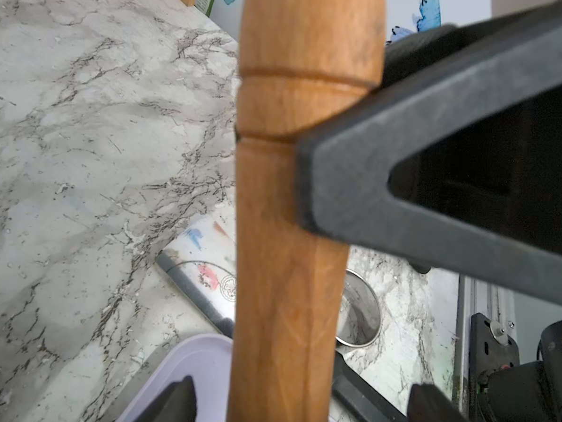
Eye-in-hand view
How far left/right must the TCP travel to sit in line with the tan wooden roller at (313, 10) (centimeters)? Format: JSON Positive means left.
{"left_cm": -0.2}
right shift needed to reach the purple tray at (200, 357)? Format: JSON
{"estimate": false}
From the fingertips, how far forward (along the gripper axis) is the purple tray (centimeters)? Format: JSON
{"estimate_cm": 10.3}
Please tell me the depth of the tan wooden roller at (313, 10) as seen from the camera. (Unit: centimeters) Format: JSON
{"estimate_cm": 4.9}
